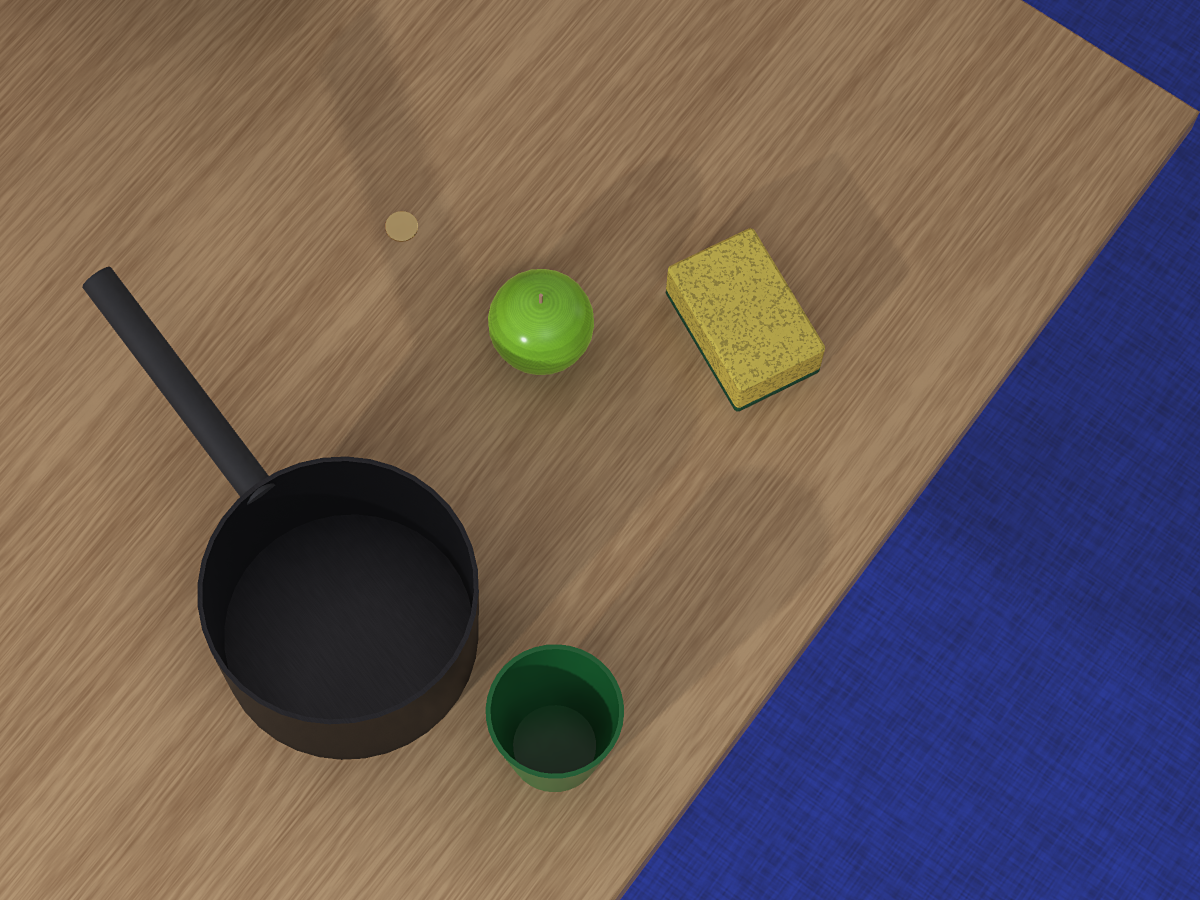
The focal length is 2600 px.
distance the spot at pixel <213, 545> to the sponge at pixel <744, 319> (feet) ... 1.2
true distance the cup at pixel <554, 715> to the pot at pixel <321, 578> (feet) ... 0.6
Euclidean distance the spot at pixel <106, 254> to the coin at pixel <401, 226> (feet) ... 0.7
the pot at pixel <321, 578> camera distance (feet) ... 5.5
viewer distance to the cup at pixel <554, 715> (feet) ... 5.4
depth at the coin at pixel <401, 226> (feet) ... 5.8
